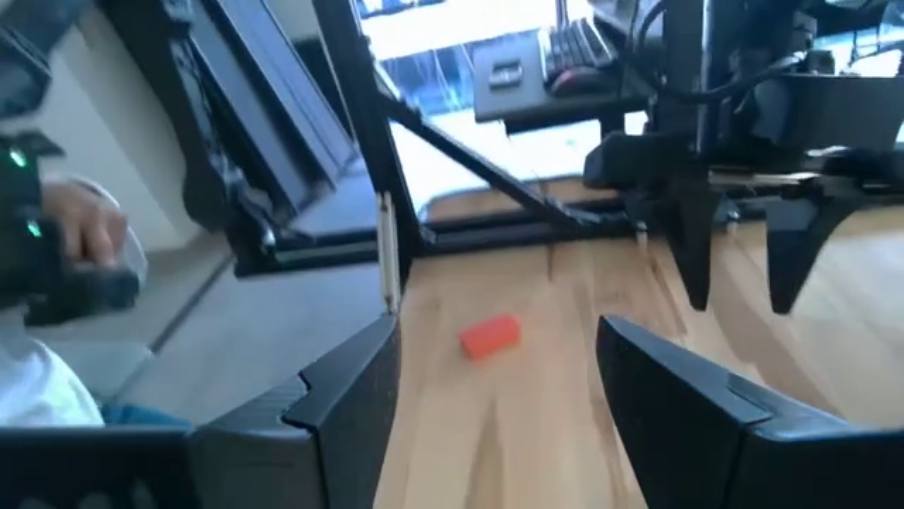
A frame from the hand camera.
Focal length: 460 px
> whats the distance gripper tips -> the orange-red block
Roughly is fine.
Something like 0.39m.
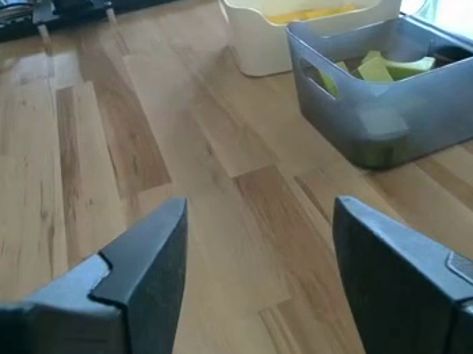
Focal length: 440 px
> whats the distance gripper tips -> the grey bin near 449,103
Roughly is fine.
Something like 0.26m.
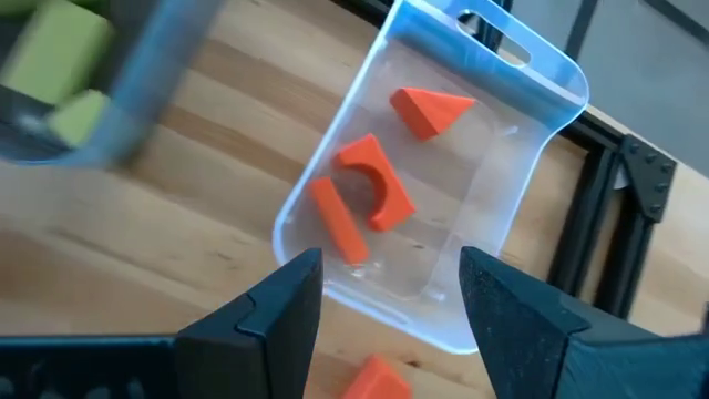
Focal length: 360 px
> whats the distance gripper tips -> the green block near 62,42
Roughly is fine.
Something like 0.24m.
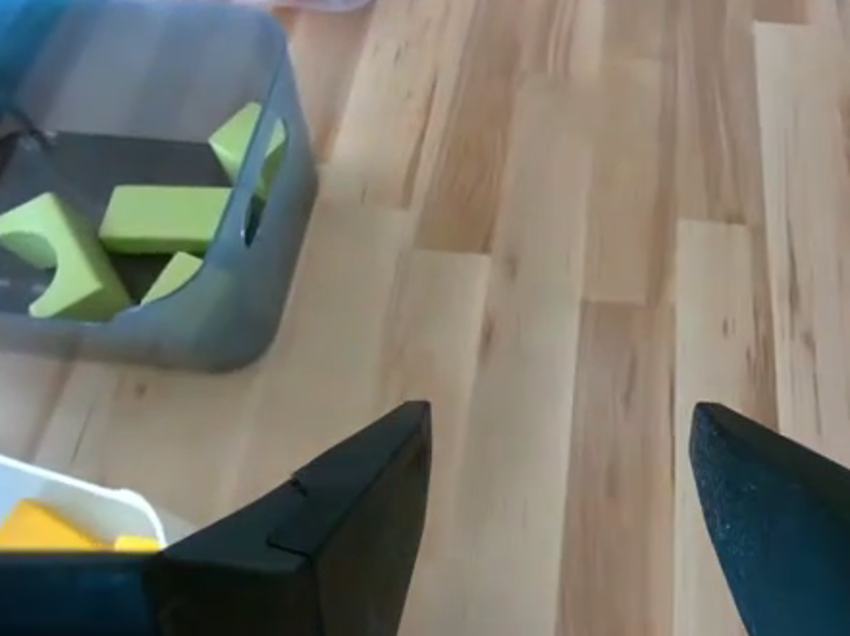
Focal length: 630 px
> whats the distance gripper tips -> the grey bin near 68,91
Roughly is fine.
Something like 0.34m.
